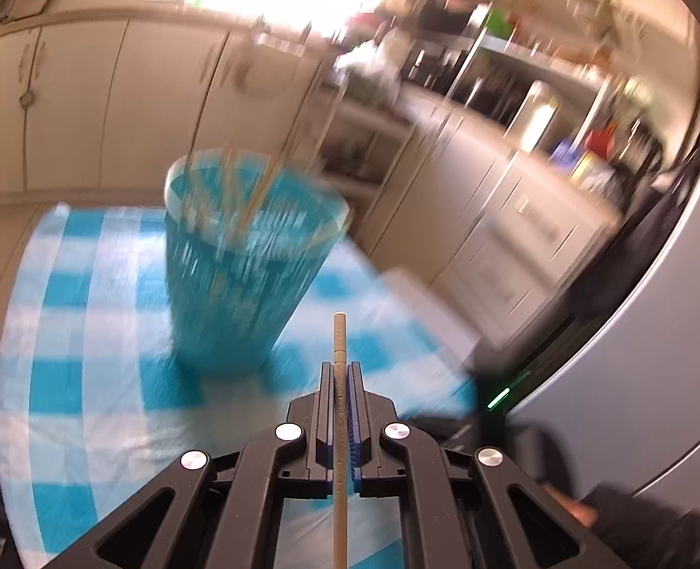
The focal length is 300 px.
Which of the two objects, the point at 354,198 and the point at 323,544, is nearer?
the point at 323,544

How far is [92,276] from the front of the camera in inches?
9.29

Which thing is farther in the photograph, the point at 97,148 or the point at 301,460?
the point at 97,148

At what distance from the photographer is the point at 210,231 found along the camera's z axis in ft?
0.491

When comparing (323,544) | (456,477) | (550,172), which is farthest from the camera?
(550,172)

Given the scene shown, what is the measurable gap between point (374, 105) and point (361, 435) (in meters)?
1.037

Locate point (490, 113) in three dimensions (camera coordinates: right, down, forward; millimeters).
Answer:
(597, -719, 1035)

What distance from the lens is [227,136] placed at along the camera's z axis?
0.978 m

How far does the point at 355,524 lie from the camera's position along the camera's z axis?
0.601 feet

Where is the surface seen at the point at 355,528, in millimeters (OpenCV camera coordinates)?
(7, 189, 180)

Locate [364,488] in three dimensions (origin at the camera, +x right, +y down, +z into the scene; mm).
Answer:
(4, 51, 64)

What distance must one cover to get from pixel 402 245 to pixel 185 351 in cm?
100.1

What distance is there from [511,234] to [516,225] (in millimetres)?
30

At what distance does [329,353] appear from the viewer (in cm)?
32.1

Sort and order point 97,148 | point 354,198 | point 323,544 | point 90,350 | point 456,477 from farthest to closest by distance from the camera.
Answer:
point 354,198 → point 97,148 → point 90,350 → point 323,544 → point 456,477

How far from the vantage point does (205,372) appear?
237 millimetres

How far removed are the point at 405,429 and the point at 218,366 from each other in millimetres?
201

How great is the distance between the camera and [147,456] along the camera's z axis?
0.157 m

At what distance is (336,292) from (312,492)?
13.65 inches

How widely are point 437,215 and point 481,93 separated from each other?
623mm

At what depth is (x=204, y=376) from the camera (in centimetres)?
23.4

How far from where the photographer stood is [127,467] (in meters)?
0.141

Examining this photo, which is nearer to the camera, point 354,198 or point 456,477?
point 456,477
